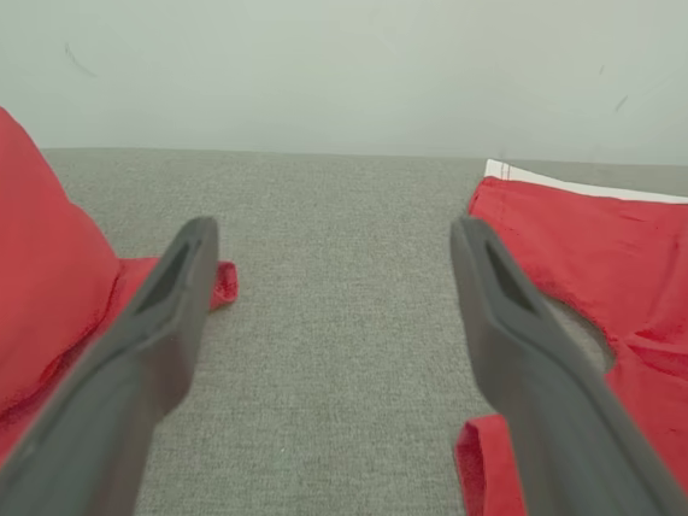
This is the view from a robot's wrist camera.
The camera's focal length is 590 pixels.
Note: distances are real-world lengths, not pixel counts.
What distance is there between the spot at (119, 364) and the spot at (384, 394)? Roughly is fine. Tell me briefly.
=> Best guess: 19 cm.
How far off is the spot at (86, 277) from whoever took this picture? Roughly is fine. Answer in a sentence.
=> It's roughly 25 cm from the lens.
distance the spot at (650, 499) and the spot at (288, 262)
Roughly is fine. Tell me briefly.
=> Around 27 cm.
what is distance of the spot at (80, 420) to the camera
Roughly is fine. Tell me briefly.
=> Roughly 7 cm.
Say which is more distant from the camera: the spot at (650, 499) or the spot at (593, 76). Answer in a sentence.
=> The spot at (593, 76) lies farther out.
